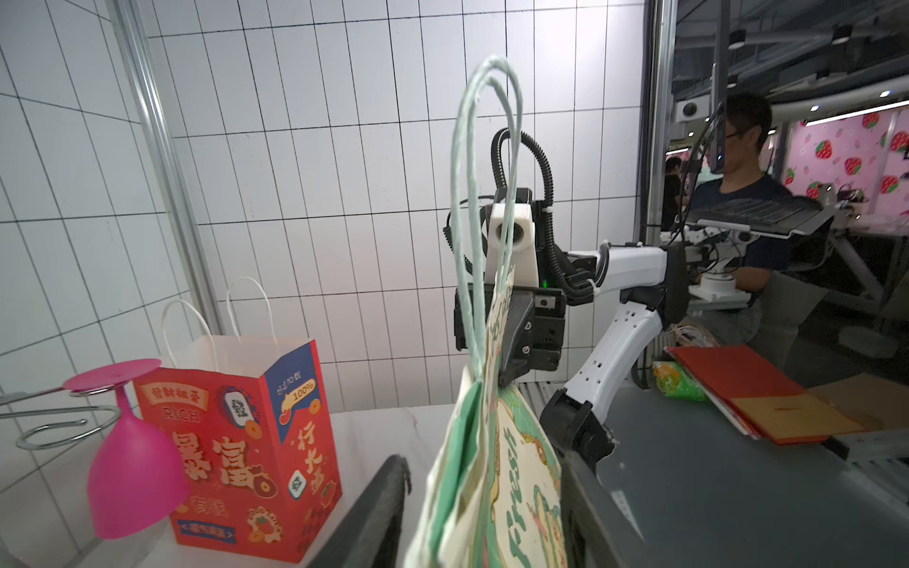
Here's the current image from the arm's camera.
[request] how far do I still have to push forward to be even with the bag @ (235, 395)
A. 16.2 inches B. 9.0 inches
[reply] B
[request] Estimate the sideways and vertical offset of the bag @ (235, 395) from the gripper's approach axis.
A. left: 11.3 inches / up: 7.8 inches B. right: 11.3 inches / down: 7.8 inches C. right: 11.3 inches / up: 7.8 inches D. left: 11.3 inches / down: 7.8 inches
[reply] D
